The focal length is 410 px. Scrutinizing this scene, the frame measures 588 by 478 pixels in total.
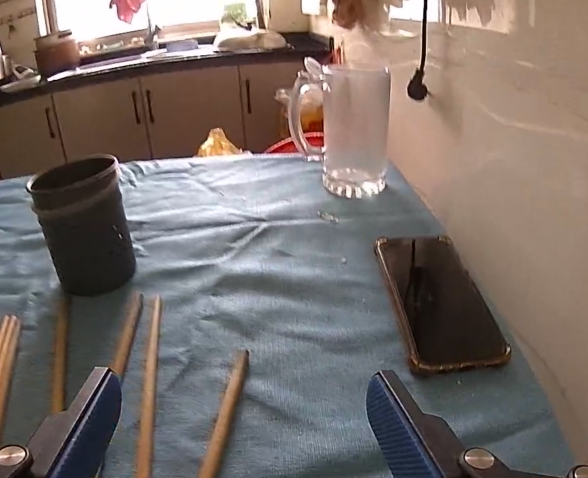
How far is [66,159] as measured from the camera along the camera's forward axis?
146.7 centimetres

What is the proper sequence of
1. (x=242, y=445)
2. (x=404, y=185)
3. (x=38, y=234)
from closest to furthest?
1. (x=242, y=445)
2. (x=38, y=234)
3. (x=404, y=185)

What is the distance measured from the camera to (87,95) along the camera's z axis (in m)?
1.350

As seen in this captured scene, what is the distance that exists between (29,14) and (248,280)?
214.6 centimetres

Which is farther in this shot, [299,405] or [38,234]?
[38,234]

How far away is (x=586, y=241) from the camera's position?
1.081ft

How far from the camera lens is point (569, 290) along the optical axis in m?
0.360

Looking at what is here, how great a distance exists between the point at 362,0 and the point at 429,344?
38.14 inches

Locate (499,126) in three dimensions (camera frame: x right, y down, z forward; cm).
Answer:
(26.9, -14.7, 46.8)

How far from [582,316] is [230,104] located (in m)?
1.359

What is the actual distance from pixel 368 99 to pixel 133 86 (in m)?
1.212

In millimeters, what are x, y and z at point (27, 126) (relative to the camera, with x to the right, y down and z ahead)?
(-1064, -482, 1362)

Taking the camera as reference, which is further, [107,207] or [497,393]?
[107,207]

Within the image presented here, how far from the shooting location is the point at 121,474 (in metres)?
0.186

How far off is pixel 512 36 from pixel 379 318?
1.240 feet

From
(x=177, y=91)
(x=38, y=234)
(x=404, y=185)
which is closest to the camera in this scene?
(x=38, y=234)

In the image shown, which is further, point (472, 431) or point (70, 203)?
point (70, 203)

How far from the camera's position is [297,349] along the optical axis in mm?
279

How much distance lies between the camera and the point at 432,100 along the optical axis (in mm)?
660

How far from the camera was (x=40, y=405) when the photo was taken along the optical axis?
0.218 metres

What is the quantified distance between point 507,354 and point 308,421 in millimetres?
150

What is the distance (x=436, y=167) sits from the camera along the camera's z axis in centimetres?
67.9

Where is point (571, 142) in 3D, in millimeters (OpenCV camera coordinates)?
(286, -101, 338)
